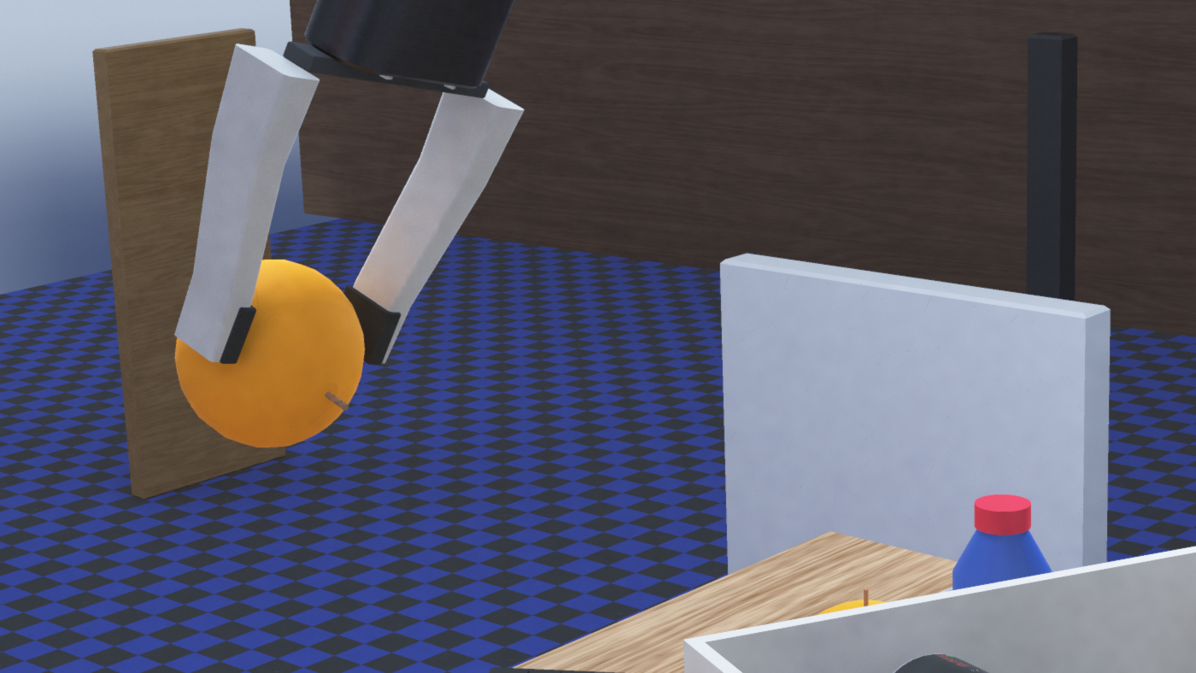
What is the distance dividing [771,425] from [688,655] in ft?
4.591

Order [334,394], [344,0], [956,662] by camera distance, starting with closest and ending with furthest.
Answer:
[344,0] < [334,394] < [956,662]

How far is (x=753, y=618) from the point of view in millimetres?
1480

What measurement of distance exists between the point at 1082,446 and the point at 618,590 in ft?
4.709

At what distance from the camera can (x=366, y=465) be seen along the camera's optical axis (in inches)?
168.23

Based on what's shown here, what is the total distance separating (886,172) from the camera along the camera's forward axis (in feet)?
17.538

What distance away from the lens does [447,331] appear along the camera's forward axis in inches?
205.69

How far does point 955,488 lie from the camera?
2.364 meters

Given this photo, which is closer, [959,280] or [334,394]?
[334,394]

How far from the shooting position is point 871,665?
45.51 inches

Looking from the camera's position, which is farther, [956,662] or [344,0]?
[956,662]

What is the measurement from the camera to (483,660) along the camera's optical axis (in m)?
3.338

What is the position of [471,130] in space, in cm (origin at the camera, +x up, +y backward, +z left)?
(7.6, -87.8, 4.7)

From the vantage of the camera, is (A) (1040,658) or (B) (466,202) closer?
(B) (466,202)

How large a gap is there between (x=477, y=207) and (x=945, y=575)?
4709mm

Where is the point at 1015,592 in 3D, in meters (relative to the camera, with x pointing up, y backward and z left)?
(-0.126, -1.178, -0.206)

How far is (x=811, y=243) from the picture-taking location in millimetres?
5521

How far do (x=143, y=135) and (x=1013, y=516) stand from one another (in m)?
2.948

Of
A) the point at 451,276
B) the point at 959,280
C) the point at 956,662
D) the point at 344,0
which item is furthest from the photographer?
the point at 451,276

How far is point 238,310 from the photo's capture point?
2.702 feet

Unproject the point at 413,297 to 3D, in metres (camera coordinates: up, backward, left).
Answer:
(0.015, -0.893, 0.069)

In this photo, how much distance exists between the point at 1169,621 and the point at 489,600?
7.908ft

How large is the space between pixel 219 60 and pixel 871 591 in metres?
2.787
